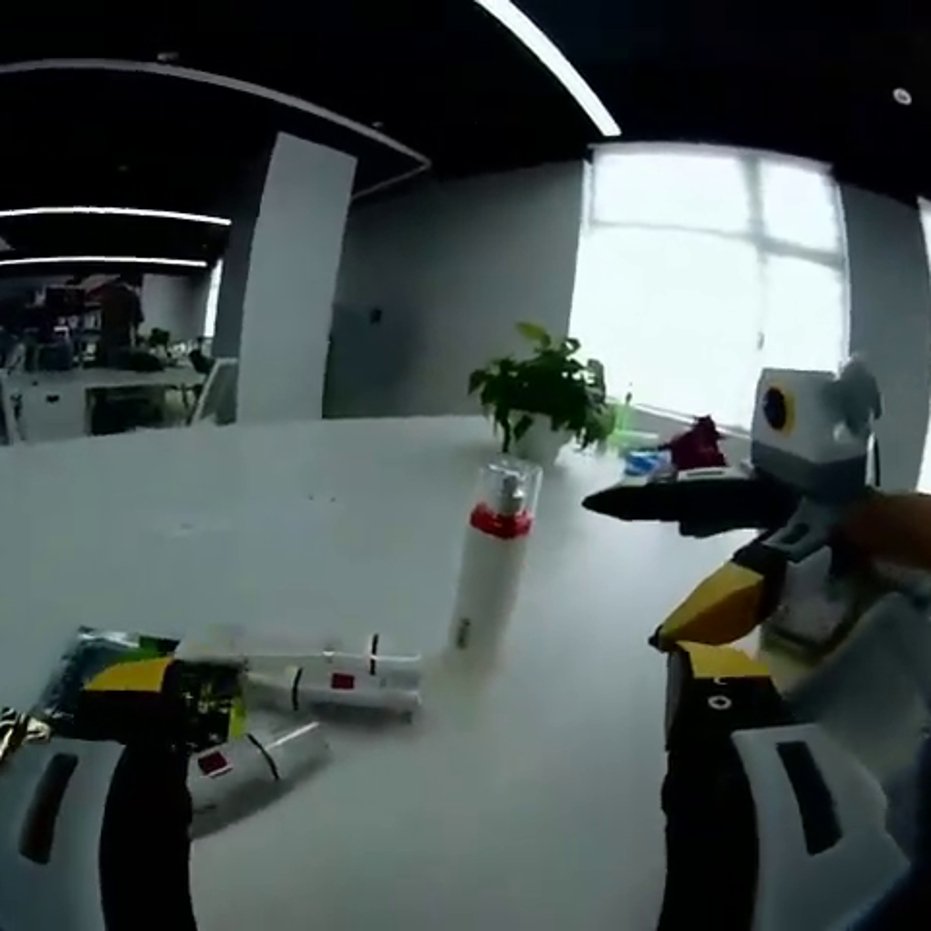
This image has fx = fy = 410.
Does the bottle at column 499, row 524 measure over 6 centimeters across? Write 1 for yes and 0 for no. 0
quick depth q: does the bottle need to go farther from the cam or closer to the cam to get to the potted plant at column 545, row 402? farther
